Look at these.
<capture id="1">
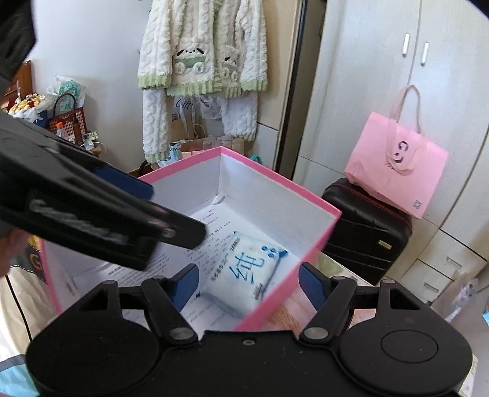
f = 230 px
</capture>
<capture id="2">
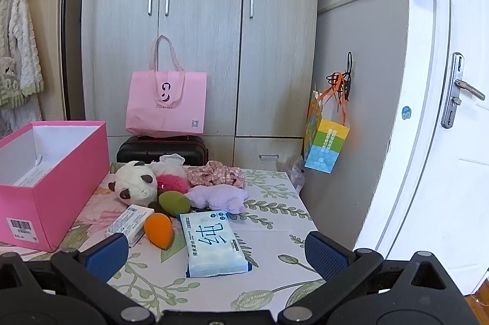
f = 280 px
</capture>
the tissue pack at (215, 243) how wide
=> 68 mm
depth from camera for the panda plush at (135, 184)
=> 429 mm
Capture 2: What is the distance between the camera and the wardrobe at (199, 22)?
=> 1025 mm
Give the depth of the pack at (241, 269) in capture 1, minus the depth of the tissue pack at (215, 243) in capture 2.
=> -83 mm
